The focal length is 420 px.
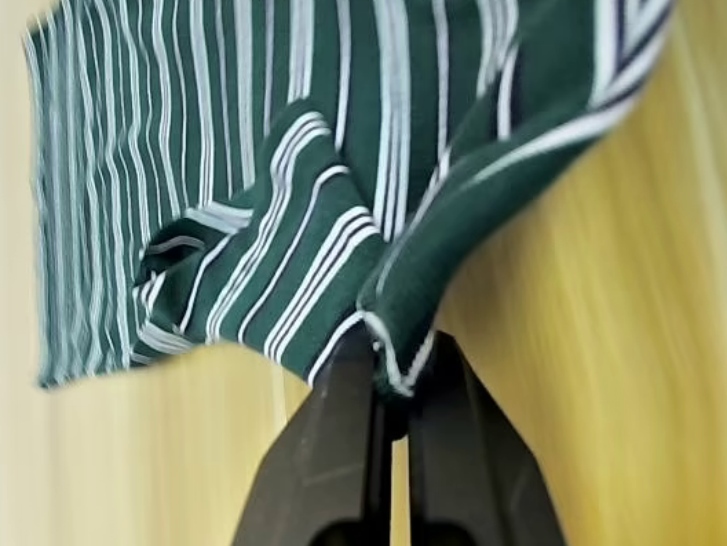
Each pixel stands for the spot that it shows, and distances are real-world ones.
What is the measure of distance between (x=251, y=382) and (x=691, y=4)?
0.178 metres

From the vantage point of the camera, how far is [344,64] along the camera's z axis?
0.464 feet

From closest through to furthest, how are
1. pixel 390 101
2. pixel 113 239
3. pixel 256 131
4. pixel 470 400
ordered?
1. pixel 470 400
2. pixel 390 101
3. pixel 256 131
4. pixel 113 239

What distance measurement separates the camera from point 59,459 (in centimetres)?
31.3

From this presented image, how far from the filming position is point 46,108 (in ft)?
1.161

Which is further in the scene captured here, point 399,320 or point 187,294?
point 187,294

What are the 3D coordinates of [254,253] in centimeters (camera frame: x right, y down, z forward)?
(-4.1, -0.7, 16.1)

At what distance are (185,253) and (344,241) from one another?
0.315 feet

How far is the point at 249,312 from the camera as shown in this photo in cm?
15.7

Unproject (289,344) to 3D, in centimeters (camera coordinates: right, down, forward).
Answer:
(-2.5, 2.4, 14.2)

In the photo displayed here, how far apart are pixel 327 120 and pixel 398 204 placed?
4.4cm

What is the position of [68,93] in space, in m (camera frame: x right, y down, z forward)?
(-0.217, -0.132, 0.326)

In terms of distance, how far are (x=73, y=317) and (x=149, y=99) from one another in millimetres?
150

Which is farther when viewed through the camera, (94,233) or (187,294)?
(94,233)

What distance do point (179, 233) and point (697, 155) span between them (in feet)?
0.623

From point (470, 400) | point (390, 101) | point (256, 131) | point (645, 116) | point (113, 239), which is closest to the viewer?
point (470, 400)

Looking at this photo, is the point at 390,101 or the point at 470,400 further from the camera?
the point at 390,101

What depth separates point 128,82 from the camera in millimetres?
252

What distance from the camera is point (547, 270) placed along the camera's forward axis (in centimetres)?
10.9

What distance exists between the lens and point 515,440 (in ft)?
0.195

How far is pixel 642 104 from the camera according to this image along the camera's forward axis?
0.098 meters

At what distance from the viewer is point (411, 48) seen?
0.411 feet

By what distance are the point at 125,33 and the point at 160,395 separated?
207 mm
